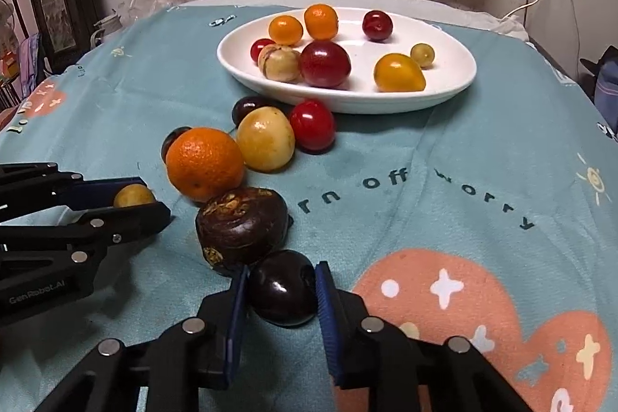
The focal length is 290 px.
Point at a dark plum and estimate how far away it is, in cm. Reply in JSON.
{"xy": [283, 292], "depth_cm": 10.7}
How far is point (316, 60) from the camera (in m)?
0.21
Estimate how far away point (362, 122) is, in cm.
20.2
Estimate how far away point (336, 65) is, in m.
0.20
